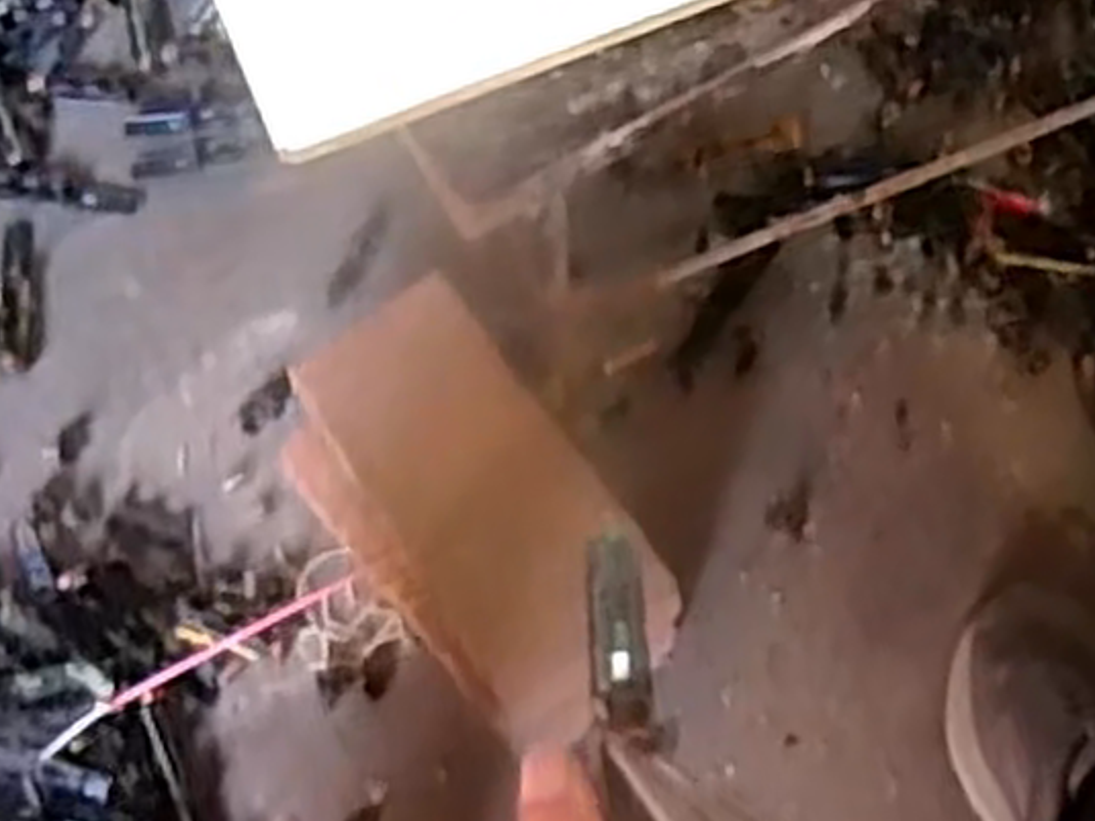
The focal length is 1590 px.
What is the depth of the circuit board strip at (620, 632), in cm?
38.6
